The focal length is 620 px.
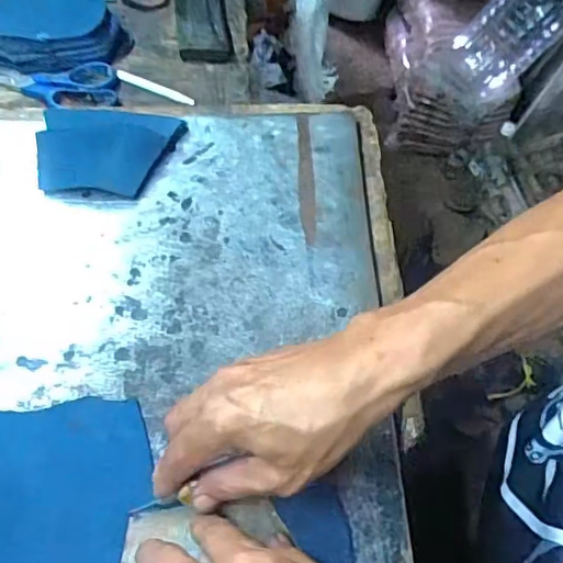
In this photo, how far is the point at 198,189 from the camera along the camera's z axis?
51.3 cm

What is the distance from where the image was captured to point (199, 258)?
48.0 centimetres

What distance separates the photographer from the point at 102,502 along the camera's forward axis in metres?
0.38

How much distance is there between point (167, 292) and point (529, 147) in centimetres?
157.7

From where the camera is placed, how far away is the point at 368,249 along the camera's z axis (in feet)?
1.60

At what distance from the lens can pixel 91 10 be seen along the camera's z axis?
0.63m

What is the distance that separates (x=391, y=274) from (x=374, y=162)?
0.12 meters

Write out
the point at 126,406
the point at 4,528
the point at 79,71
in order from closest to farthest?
the point at 4,528
the point at 126,406
the point at 79,71

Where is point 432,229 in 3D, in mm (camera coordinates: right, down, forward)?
(426, -146, 1729)

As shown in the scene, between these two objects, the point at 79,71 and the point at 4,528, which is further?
the point at 79,71

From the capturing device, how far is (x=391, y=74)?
2.01 m

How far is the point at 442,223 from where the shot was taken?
172.8cm

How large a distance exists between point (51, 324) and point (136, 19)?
0.40m

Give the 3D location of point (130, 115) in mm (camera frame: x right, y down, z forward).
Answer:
(-131, -144, 533)

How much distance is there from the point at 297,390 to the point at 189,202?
0.801ft

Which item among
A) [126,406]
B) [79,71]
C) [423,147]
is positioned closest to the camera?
[126,406]

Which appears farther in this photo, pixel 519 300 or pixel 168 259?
pixel 168 259

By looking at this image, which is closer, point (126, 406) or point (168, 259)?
point (126, 406)

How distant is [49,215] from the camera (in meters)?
0.50

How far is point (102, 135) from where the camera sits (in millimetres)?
513

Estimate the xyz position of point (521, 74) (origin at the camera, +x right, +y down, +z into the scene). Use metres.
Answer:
(0.659, -0.569, 1.674)

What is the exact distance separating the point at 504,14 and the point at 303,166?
1.35 meters

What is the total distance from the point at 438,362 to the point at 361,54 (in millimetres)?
1961
